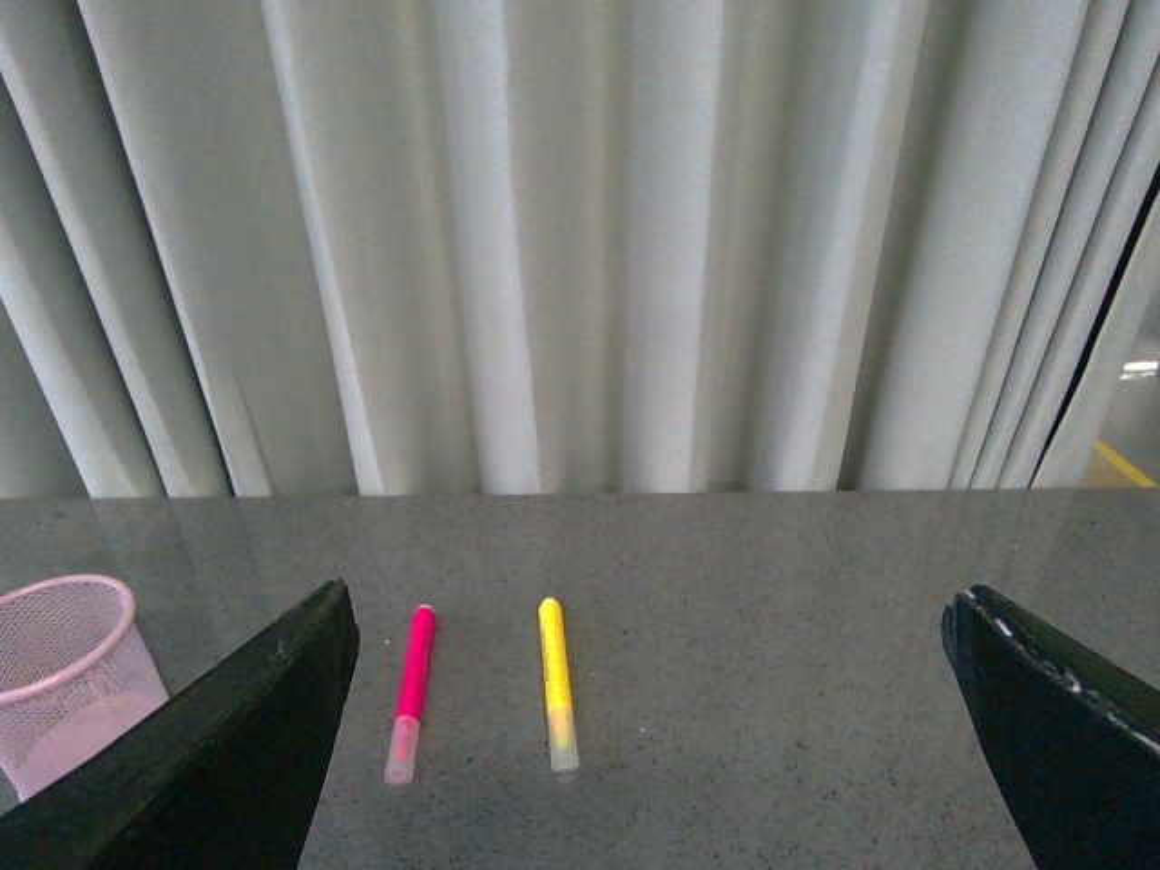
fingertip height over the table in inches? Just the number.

11.5

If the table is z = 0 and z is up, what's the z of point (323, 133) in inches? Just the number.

12.5

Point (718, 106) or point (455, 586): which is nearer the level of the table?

point (455, 586)

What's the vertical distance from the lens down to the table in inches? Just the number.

14.1

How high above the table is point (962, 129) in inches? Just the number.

12.3

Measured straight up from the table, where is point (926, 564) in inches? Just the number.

0.0

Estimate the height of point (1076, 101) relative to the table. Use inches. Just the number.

13.0

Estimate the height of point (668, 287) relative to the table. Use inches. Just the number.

7.6

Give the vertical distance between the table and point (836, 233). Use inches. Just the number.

9.4

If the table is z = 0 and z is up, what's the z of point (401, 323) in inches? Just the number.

6.3

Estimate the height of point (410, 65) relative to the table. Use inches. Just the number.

14.1

